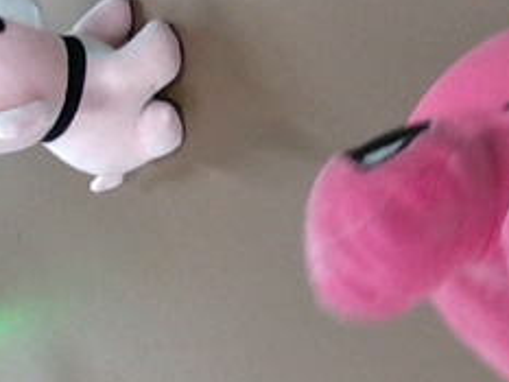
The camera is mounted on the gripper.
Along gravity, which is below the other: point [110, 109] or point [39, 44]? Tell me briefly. It's point [110, 109].
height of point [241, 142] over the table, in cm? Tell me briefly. Its height is 0.0 centimetres.
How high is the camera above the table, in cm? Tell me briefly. It's 33.3 centimetres up.
